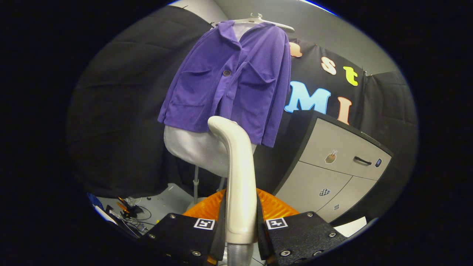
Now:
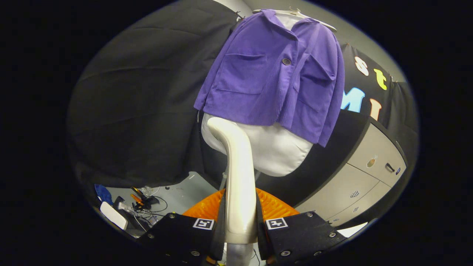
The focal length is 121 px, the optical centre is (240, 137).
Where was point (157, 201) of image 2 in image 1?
[141, 211]
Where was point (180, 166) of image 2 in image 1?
[158, 177]
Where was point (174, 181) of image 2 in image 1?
[155, 192]
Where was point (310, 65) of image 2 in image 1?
[247, 72]
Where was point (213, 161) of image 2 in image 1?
[188, 172]
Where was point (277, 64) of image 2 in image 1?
[218, 77]
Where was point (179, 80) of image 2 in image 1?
[152, 95]
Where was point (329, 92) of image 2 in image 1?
[268, 95]
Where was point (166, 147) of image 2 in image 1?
[143, 159]
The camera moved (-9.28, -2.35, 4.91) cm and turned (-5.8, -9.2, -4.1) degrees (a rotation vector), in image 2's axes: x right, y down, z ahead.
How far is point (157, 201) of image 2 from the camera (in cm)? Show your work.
In image 1: (141, 211)
Lens distortion: too large to triangulate
Estimated depth ≈ 84.6 cm
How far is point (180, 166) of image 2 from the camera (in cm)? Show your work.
In image 1: (158, 177)
Lens distortion: too large to triangulate
Estimated depth ≈ 108.5 cm
